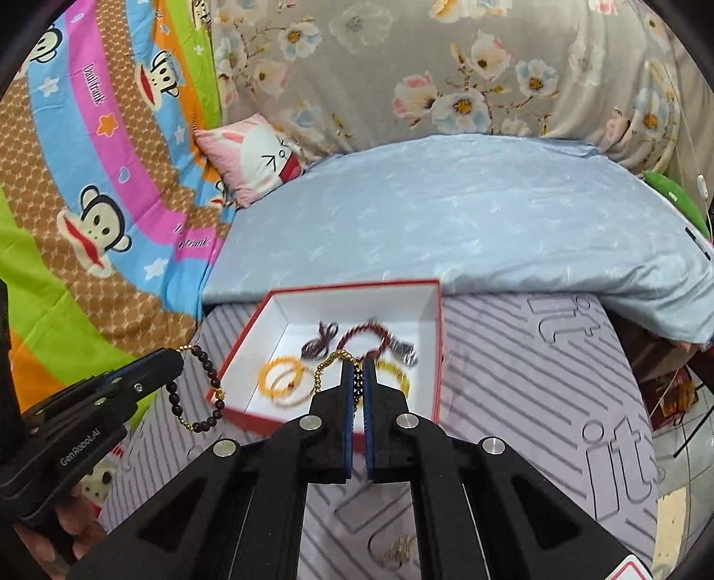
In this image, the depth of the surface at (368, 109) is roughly 0.855 meters.
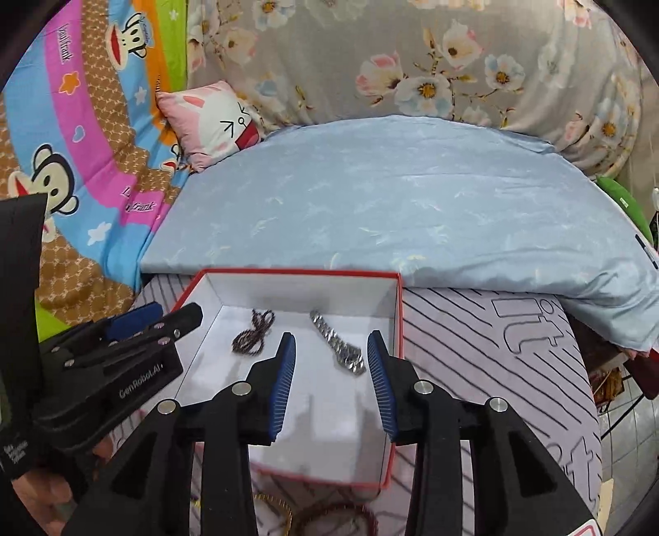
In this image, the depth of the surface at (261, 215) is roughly 0.415 meters.
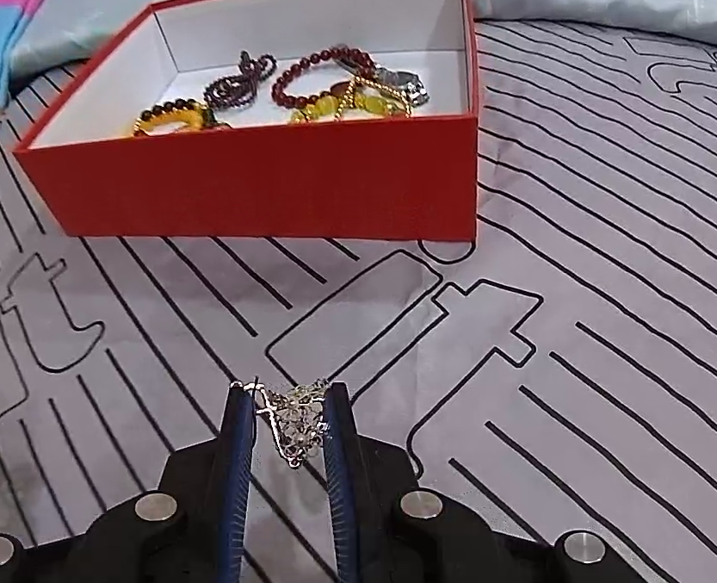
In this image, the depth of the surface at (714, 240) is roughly 0.212 meters.
